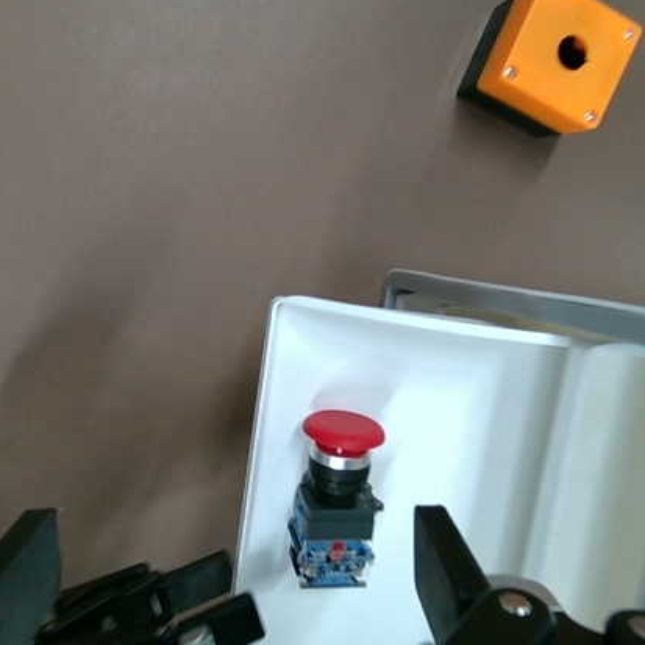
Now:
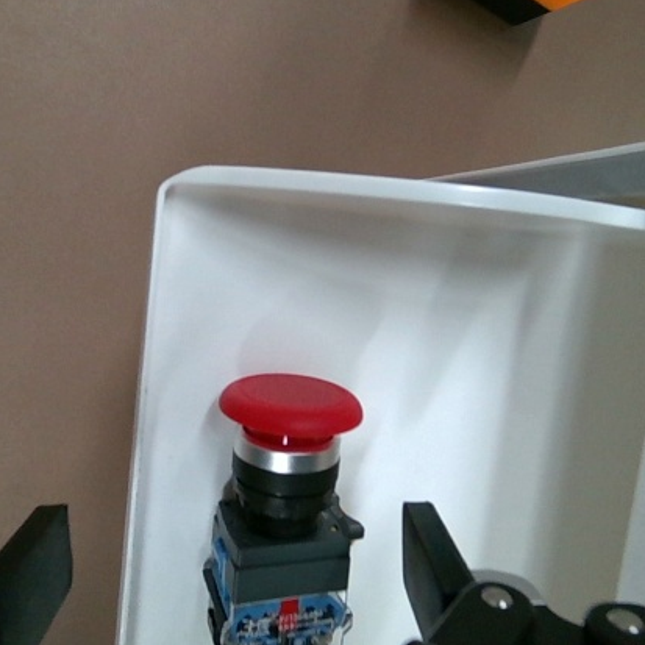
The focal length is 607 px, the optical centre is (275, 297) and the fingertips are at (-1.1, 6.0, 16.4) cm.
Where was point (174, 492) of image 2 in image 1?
[273, 477]
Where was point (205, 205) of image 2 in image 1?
[301, 313]
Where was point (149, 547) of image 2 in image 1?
[256, 507]
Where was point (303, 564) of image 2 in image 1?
[347, 522]
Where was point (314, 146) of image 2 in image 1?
[376, 231]
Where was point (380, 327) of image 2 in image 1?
[403, 383]
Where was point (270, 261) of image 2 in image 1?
[337, 344]
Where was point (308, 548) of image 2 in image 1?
[350, 513]
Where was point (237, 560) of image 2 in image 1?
[308, 515]
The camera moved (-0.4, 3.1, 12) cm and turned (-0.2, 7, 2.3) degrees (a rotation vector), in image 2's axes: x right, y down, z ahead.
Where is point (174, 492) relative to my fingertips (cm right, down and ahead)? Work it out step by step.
Match in image 1: (273, 477)
Lens distortion: small
Without the rotation = (273, 477) rotated by (0.2, -7, -2.3) degrees = (206, 477)
Shift in x = 206 - 174 = 32 px
Pixels from centre = 206 - 275 = -69 px
Depth = (focal length × move right - pixels from centre × move ahead) / shift = (607 × (-0.4) - (-69) × 12) / 32 = (-242.8 - (-828)) / 32 = 585.2 / 32 = 18.3 cm
Right of the camera = (x - centre x) × depth / focal length = (174 - 275) × 18.3 / 607 = -3.0 cm
Down from the camera = (y - centre y) × depth / focal length = (492 - 297) × 18.3 / 607 = 5.9 cm
From the fingertips = (right, down, depth) - fingertips = (-3.0, 5.9, 18.3) - (-1.1, 6.0, 16.4) = (-1.9, -0.1, 1.9) cm
Would the fingertips close on that exact spot? no
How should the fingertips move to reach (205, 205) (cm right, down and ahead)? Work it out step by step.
Match in image 1: (301, 313)
Lens distortion: small
Without the rotation = (301, 313) rotated by (0.2, -7, -2.3) degrees = (227, 311)
Shift in y = 311 - 205 = 106 px
Pixels from centre = 311 - 297 = 14 px
Depth = (focal length × move down - pixels from centre × move ahead) / shift = (607 × 3.1 - 14 × 12) / 106 = (1881.7 - 168) / 106 = 1713.7 / 106 = 16.2 cm
Right of the camera = (x - centre x) × depth / focal length = (205 - 275) × 16.2 / 607 = -1.9 cm
Down from the camera = (y - centre y) × depth / focal length = (205 - 297) × 16.2 / 607 = -2.5 cm
From the fingertips = (right, down, depth) - fingertips = (-1.9, -2.5, 16.2) - (-1.1, 6.0, 16.4) = (-0.8, -8.5, -0.2) cm
Would the fingertips close on that exact spot? no
